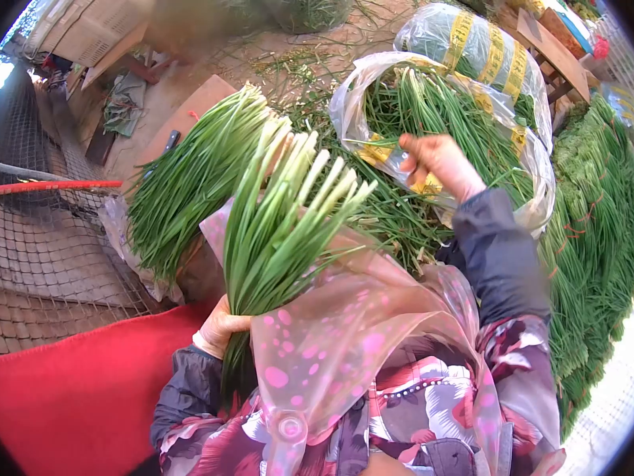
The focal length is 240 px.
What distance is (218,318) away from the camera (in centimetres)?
29.7

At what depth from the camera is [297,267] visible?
0.973ft

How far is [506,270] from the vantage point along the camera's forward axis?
232 millimetres

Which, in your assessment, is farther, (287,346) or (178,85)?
(178,85)

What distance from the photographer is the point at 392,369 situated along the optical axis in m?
0.191

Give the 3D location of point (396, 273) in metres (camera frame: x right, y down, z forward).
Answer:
(0.147, 0.065, 0.429)

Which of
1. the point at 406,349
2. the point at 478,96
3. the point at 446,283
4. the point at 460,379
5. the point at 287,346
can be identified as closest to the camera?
the point at 460,379

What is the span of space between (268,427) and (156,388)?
336mm

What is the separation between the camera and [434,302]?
352 millimetres

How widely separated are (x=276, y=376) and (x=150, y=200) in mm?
530

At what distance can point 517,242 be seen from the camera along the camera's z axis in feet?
0.754

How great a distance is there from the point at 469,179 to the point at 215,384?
451 millimetres

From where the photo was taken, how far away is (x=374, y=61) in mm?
478

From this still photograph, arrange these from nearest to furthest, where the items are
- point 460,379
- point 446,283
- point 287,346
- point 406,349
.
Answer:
1. point 460,379
2. point 406,349
3. point 287,346
4. point 446,283

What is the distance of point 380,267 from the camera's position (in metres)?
0.438

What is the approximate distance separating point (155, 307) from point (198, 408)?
0.495m

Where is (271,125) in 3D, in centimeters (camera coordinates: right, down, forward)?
(-5.4, -13.5, 26.6)

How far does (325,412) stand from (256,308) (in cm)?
17.3

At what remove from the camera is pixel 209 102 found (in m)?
0.542

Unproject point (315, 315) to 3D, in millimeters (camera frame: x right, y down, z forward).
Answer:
(-1, 106, 323)

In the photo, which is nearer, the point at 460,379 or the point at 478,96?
the point at 460,379

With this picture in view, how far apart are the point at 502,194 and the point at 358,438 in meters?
0.316

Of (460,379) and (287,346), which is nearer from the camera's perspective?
(460,379)
